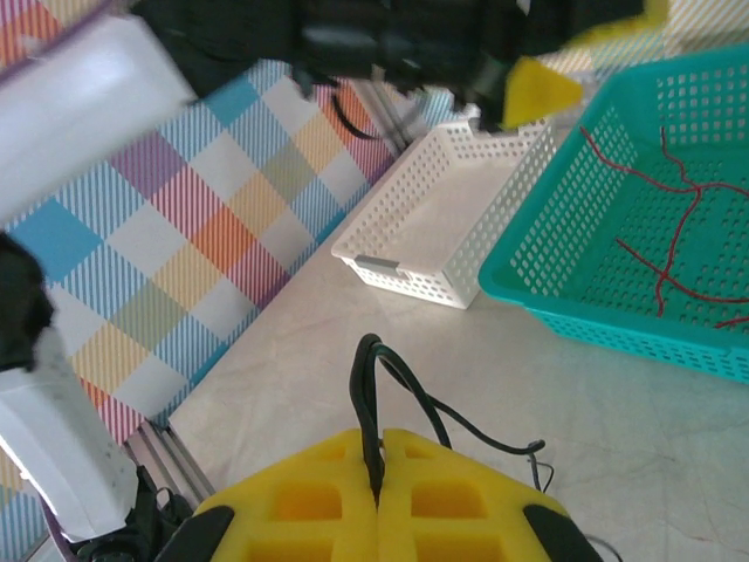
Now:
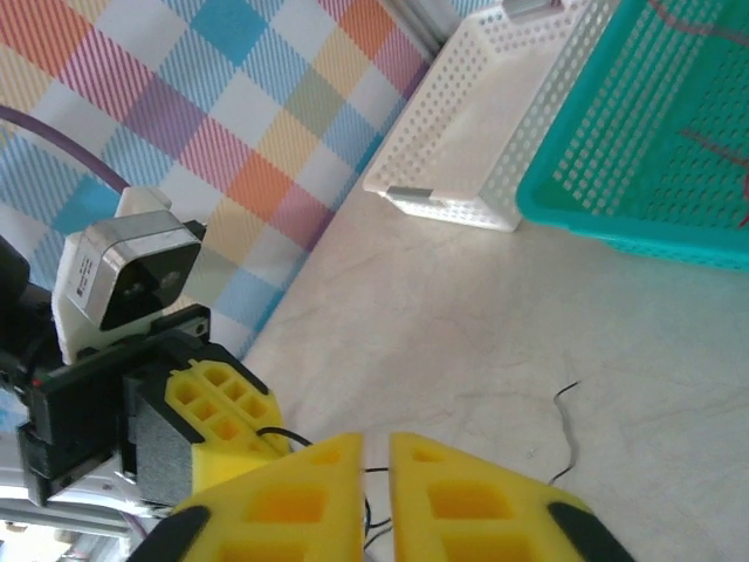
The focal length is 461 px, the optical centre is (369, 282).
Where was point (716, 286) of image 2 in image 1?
[635, 370]
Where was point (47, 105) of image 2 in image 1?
hidden
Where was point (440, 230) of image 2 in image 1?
[397, 301]
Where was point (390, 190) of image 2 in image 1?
[357, 258]
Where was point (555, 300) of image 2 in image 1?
[500, 372]
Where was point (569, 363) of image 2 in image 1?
[511, 429]
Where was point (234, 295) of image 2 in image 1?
[177, 342]
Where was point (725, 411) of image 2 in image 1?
[642, 476]
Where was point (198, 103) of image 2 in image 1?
[181, 152]
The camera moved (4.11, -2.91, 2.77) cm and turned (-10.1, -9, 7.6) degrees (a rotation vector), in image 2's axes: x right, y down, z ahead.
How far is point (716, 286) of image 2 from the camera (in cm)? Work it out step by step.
Same point in image 1: (635, 370)
Lens distortion: small
Corrected for the turn = (635, 370) rotated by (10.1, 9, -7.6) degrees = (743, 249)
Parallax in y = 249 - 286 = -37 px
Pixels from centre = 249 - 282 = -33 px
Depth = (focal length * move down - pixels from centre * move ahead) / parallax = (461 * (-2.91) - (-33) * 2.77) / (-37) = (-1341.51 - (-91.41)) / (-37) = -1250.1 / (-37) = 33.8 cm
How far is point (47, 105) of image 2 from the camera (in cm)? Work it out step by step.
Same point in image 1: hidden, so can't triangulate
Estimated depth: about 59.7 cm
